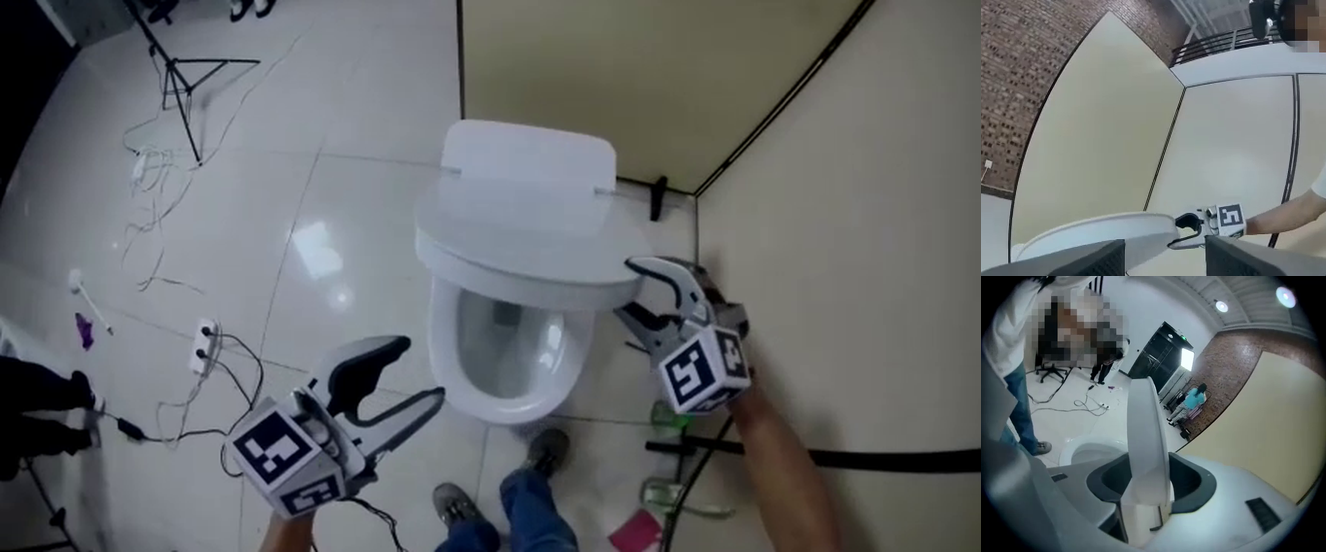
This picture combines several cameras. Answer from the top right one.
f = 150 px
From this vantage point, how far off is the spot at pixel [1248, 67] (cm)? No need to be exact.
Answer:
170 cm.
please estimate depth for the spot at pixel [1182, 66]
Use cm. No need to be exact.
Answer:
270 cm.
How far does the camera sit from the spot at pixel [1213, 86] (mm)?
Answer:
1103 mm.
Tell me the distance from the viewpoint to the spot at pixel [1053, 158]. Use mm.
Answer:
664 mm.
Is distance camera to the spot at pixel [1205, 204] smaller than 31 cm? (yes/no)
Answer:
No.
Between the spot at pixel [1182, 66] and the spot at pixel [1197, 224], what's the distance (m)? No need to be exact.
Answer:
2.89 m.
